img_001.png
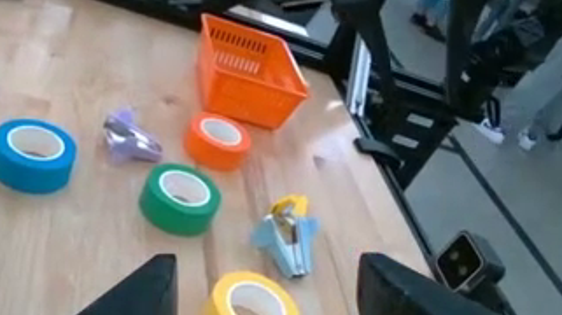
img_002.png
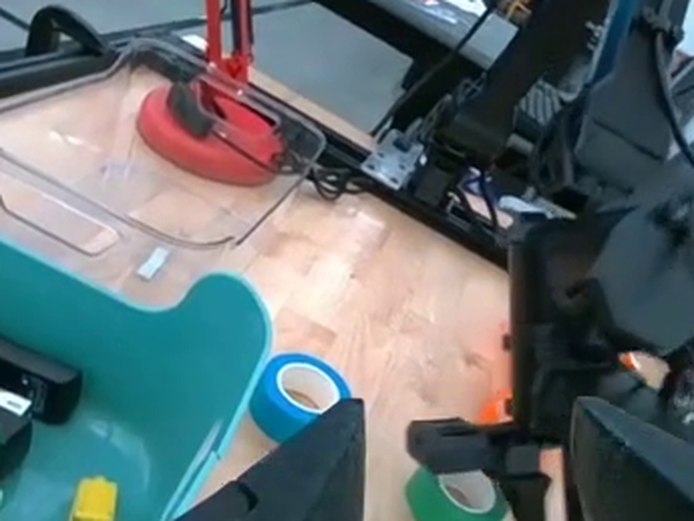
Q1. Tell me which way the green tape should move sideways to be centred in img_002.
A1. Left.

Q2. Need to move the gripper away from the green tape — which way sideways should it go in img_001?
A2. Right.

